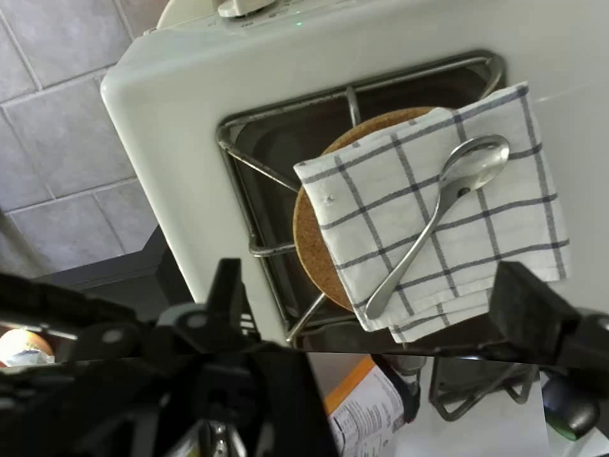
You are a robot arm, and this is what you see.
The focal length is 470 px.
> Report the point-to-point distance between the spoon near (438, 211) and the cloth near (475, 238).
3.8 cm
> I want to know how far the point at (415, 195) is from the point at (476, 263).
7.4 cm
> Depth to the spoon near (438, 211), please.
32.4 cm
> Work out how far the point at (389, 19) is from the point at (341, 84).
5.3 cm
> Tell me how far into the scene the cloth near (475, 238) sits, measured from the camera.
33.8 cm
